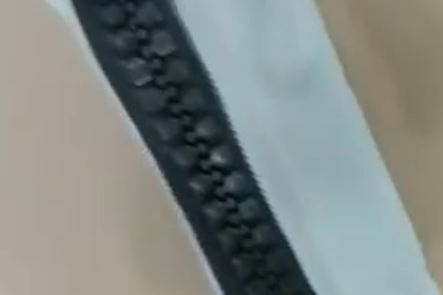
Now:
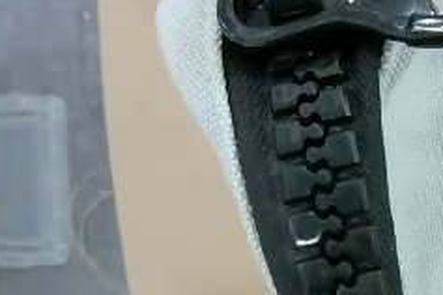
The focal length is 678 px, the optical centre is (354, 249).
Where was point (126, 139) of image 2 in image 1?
out of view
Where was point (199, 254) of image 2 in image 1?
out of view
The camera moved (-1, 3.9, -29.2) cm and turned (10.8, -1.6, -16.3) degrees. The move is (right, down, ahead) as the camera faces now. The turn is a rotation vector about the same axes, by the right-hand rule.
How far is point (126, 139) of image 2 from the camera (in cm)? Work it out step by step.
Match in image 1: out of view, so can't triangulate
Depth ≈ 52.8 cm
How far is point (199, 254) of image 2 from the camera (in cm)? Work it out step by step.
Match in image 1: out of view, so can't triangulate
Depth ≈ 54.8 cm
